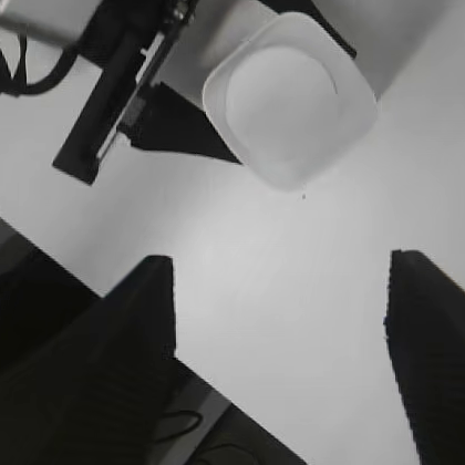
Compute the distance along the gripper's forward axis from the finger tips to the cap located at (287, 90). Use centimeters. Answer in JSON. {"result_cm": 7.3}
